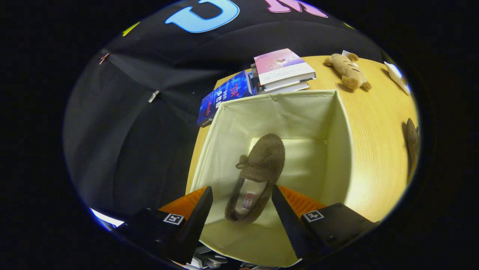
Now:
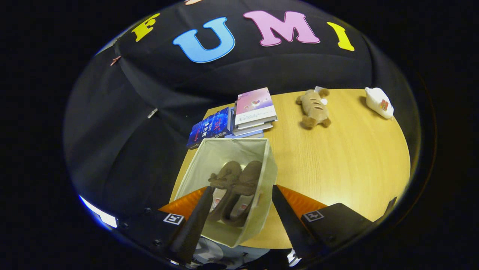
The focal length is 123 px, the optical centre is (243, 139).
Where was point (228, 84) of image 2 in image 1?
[238, 51]
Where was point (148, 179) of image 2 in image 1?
[158, 171]
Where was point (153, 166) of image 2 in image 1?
[162, 156]
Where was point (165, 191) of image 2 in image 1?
[179, 185]
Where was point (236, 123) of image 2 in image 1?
[262, 83]
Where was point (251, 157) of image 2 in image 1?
[299, 125]
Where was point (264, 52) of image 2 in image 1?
[274, 18]
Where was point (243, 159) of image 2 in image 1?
[285, 131]
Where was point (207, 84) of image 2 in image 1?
[213, 53]
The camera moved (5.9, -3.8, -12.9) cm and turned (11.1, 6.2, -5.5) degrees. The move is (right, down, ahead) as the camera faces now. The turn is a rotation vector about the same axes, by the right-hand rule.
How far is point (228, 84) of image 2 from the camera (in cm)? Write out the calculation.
In image 1: (238, 51)
Lens distortion: too large to triangulate
Depth ≈ 67.7 cm
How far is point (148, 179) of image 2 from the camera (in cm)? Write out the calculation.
In image 1: (158, 171)
Lens distortion: too large to triangulate
Depth ≈ 61.6 cm
